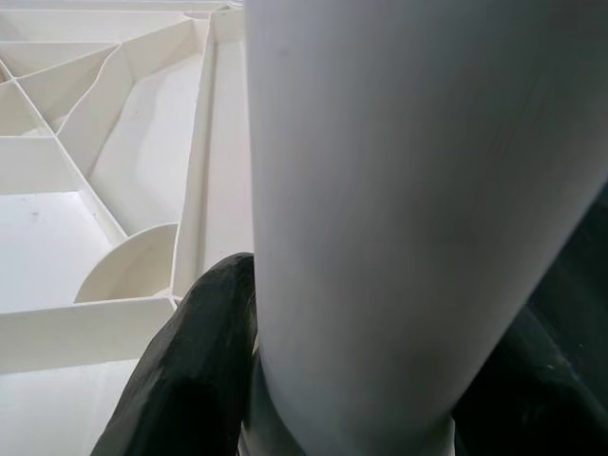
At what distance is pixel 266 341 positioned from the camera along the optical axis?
2.43 inches

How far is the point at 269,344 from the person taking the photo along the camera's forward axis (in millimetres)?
61

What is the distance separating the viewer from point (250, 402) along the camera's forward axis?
0.064 m

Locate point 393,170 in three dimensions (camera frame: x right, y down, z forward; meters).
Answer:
(0.011, -0.007, 0.048)

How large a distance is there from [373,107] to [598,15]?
24 mm

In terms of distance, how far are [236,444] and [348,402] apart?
0.021 meters

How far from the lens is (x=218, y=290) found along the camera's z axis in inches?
2.74

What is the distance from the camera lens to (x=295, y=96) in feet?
0.174

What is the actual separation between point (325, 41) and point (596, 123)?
0.035 m

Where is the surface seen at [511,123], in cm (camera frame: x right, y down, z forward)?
(2.5, -1.2, 4.5)

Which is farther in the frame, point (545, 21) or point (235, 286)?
point (235, 286)

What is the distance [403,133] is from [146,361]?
0.051 m

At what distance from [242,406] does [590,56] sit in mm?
68

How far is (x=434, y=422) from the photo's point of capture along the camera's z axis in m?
0.060

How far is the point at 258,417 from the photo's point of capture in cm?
6.4

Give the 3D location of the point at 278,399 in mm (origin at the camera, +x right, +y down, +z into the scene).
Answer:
(-4, 28, 60)

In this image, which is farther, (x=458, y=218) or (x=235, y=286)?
(x=235, y=286)

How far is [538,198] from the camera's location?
0.168ft

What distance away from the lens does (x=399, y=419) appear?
5.7 cm
